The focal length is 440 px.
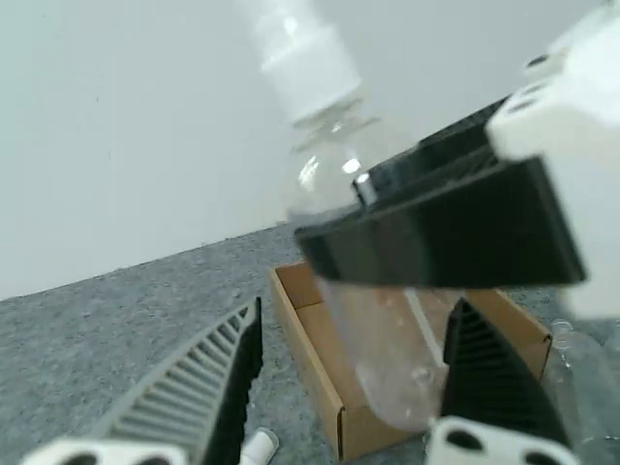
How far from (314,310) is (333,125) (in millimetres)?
313

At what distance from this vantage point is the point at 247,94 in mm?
481

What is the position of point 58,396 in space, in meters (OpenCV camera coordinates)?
(-0.199, 0.129, 0.349)

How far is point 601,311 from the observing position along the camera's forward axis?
6.8 centimetres

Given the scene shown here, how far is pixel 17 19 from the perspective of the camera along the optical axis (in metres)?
0.370

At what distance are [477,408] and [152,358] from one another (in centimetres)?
34.6

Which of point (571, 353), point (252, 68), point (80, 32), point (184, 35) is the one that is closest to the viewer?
point (571, 353)

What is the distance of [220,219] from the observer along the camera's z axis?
1.754ft

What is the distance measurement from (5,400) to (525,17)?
2.367 feet

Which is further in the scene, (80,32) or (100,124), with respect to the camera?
(100,124)

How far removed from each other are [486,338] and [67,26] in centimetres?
43.5

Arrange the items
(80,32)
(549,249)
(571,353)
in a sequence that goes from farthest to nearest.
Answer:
1. (80,32)
2. (571,353)
3. (549,249)

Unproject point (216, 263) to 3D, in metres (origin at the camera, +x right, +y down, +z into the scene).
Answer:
(-0.105, 0.034, 0.499)

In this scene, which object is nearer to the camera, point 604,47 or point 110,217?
point 604,47

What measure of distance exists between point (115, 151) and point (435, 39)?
0.401 metres

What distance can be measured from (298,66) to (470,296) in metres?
0.308

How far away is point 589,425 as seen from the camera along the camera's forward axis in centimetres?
29.0

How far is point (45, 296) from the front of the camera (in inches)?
18.45

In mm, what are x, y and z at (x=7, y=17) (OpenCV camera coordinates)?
(-255, -183, 366)

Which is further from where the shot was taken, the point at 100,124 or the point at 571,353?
the point at 100,124

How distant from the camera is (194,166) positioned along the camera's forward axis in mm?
492

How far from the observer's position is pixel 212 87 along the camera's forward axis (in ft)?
1.515

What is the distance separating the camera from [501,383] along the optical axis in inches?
3.46
